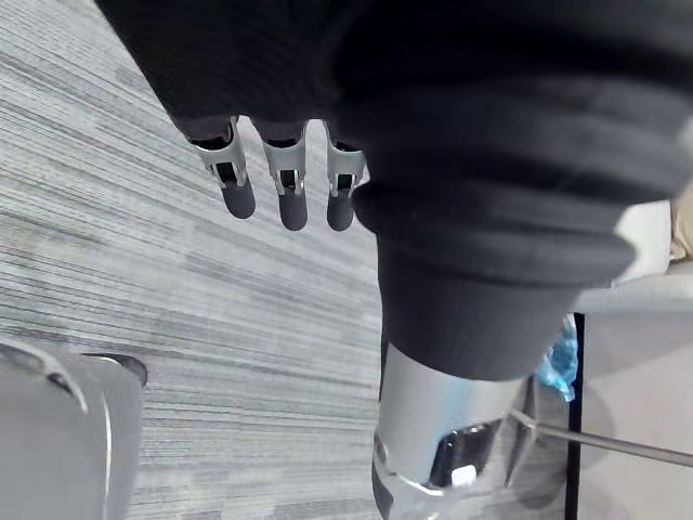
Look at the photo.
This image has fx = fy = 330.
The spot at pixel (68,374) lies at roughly 9 inches from the camera.
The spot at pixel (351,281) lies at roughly 30 inches from the camera.
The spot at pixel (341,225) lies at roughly 8 inches from the camera.
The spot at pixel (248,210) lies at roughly 7 inches from the camera.
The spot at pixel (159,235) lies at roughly 21 inches from the camera.
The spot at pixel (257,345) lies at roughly 24 inches from the camera.
